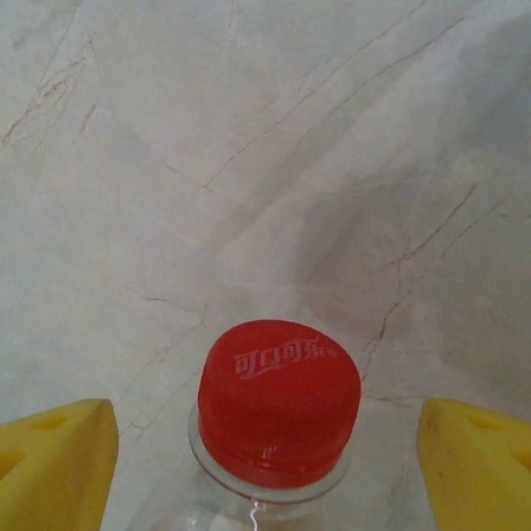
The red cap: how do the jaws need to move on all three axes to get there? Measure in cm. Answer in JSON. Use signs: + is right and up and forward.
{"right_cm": 0.2, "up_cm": 1.6, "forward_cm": -0.7}
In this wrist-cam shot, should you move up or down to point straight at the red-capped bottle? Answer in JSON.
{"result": "up"}
